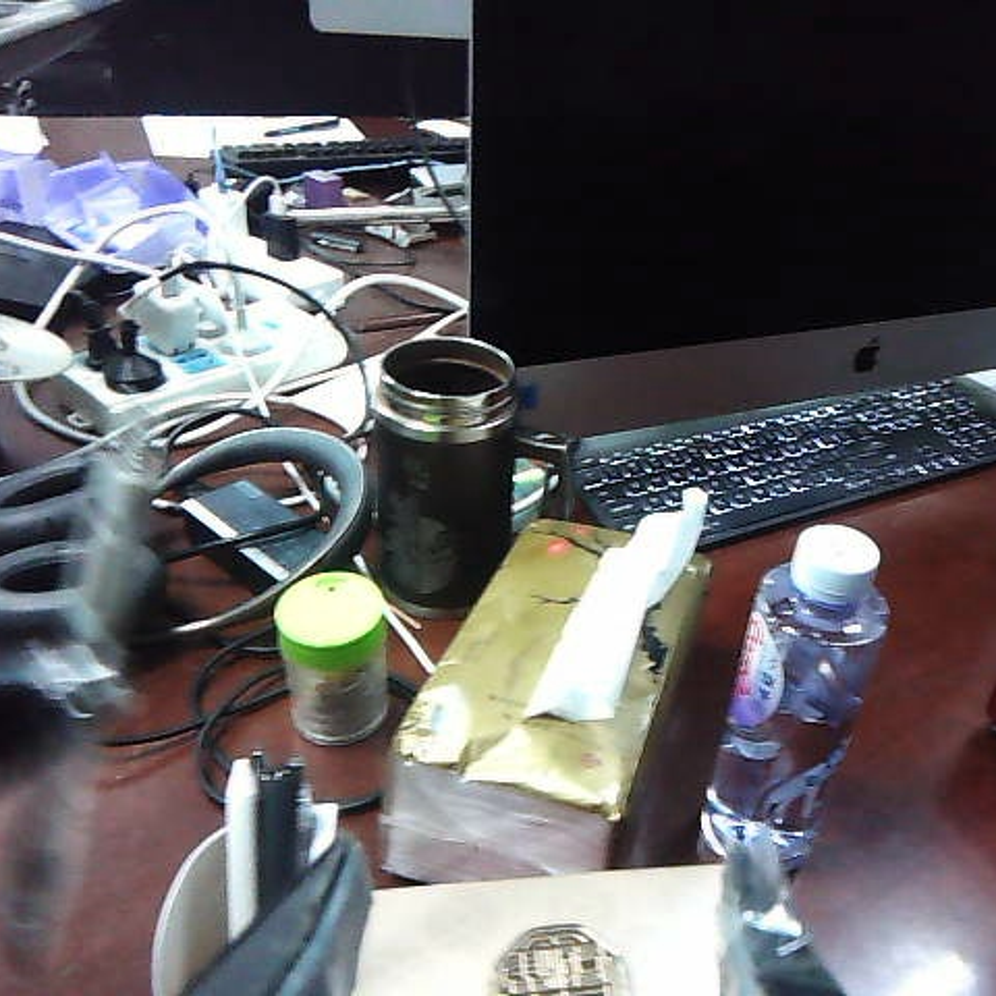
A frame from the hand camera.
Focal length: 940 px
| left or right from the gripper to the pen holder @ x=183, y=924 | Left. |
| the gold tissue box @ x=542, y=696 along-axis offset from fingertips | 9.9 in. |
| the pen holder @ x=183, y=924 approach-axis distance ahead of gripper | 5.7 in. |
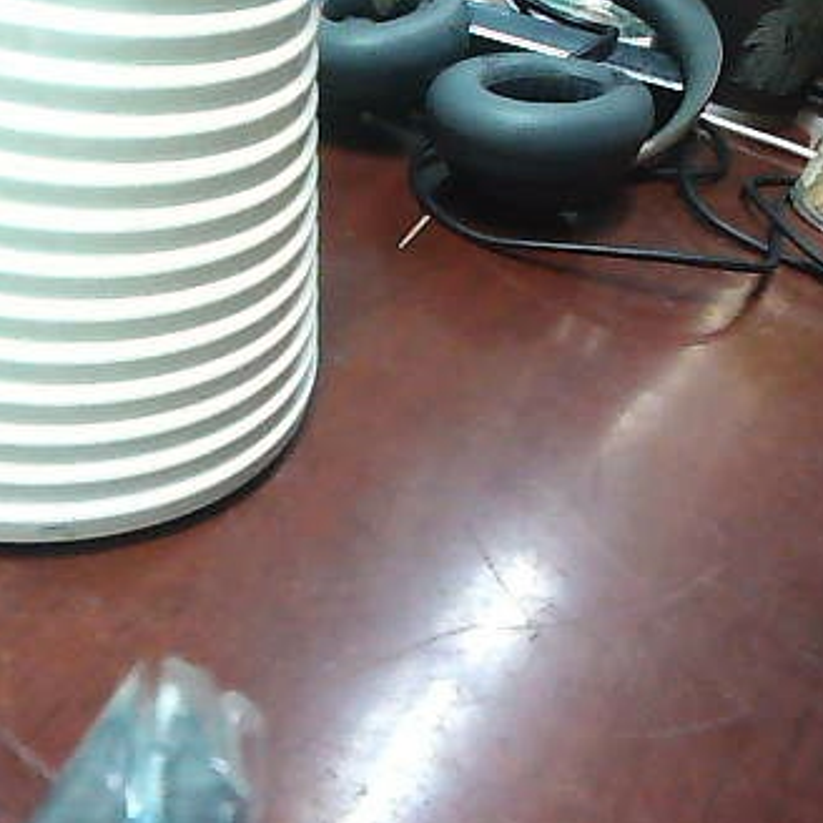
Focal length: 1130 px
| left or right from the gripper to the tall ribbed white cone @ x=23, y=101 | Left. |
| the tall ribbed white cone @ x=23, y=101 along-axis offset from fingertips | 4.8 in. |
